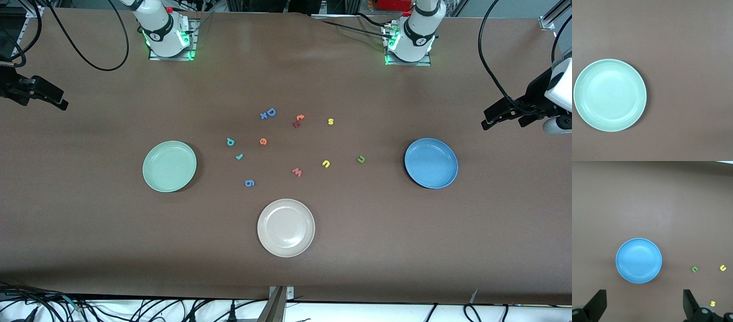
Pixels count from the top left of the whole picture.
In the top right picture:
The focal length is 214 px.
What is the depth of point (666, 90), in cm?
59.7
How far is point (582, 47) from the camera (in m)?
0.587
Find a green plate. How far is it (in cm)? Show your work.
Position in the image: (610, 95)
Edges: (573, 95), (647, 95)
Apparent span = 647 − 573 = 74 px
Physical span ≈ 20.1 cm
Distance from the camera = focal length × physical span / apparent span = 214 × 20.1 / 74 = 58.1 cm
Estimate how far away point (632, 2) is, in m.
0.569
